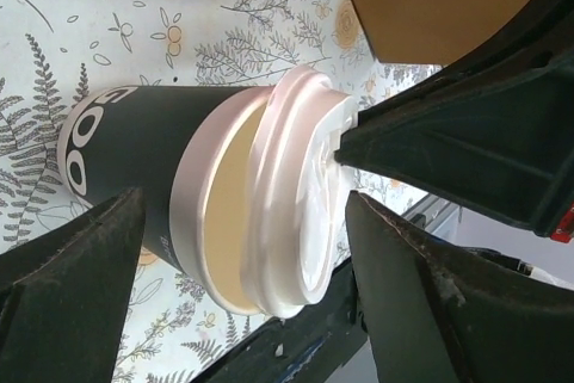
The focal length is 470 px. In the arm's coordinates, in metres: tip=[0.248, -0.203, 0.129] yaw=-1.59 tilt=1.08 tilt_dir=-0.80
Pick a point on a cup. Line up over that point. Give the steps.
Cup: at (233, 166)
Spot straight below the gripper: (245, 200)
Offset right in the picture ~ -0.005 m
Offset up in the picture ~ 0.012 m
Picture right, in the arm's axes = (cos(yaw), sin(yaw)) = (cos(-1.59), sin(-1.59)) = (-0.019, -1.000)
Picture up, in the arm's axes = (-sin(yaw), cos(yaw)) = (1.000, -0.019)
Move = offset right * picture right + offset up * picture up = -0.005 * (-0.019, -1.000) + 0.012 * (1.000, -0.019) = (0.012, 0.005) m
Target = tip + move = (0.248, -0.203) + (0.012, 0.005) = (0.260, -0.198) m
Length of the move = sqrt(0.012**2 + 0.005**2) = 0.013 m
Lined up already (within 0.02 m)? 0.013 < 0.02, so yes
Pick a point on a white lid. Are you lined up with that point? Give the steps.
White lid: at (300, 187)
Spot straight below the gripper: (245, 200)
Offset right in the picture ~ 0.006 m
Offset up in the picture ~ 0.006 m
Picture right, in the arm's axes = (cos(yaw), sin(yaw)) = (cos(-1.59), sin(-1.59)) = (-0.019, -1.000)
Picture up, in the arm's axes = (-sin(yaw), cos(yaw)) = (1.000, -0.019)
Move = offset right * picture right + offset up * picture up = 0.006 * (-0.019, -1.000) + 0.006 * (1.000, -0.019) = (0.006, -0.006) m
Target = tip + move = (0.248, -0.203) + (0.006, -0.006) = (0.254, -0.209) m
Length of the move = sqrt(0.006**2 + (-0.006)**2) = 0.008 m
Lined up (within 0.02 m)? 0.008 < 0.02, so yes
